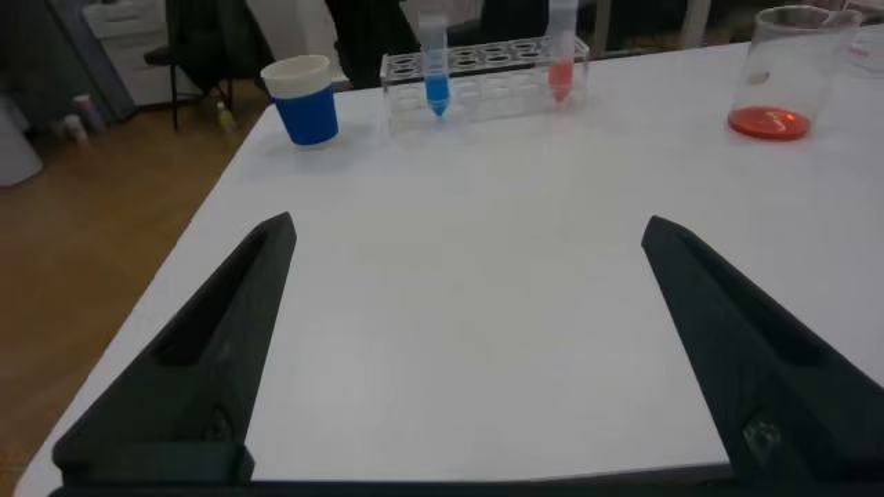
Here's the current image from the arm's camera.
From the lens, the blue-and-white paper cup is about 477 mm away.
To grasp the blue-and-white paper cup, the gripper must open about 65 mm.
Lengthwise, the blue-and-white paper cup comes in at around 102 mm.
